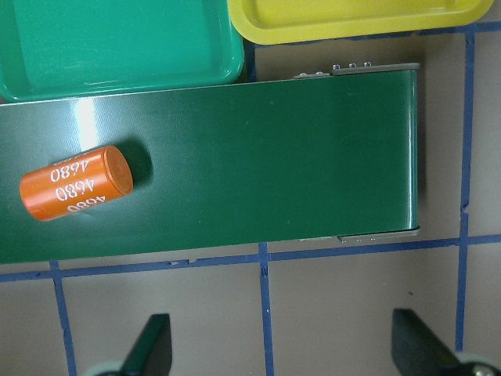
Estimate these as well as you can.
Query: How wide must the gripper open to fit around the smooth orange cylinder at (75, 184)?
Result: 0.046 m
